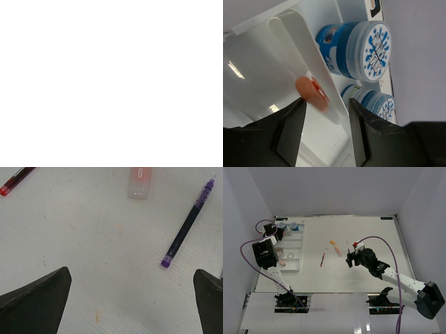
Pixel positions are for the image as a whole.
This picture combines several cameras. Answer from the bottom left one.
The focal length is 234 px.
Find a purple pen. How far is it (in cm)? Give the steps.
Location: (189, 224)
Edge pixels: (163, 267), (213, 178)
Size in the image = √((213 - 163)² + (267 - 178)²) = 102 px
Real size ≈ 11.8 cm
Depth = focal length · real size / size in the image = 234 · 11.8 / 102 = 27.1 cm
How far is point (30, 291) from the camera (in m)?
0.10
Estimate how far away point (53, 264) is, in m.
0.27
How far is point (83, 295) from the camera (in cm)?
26.4
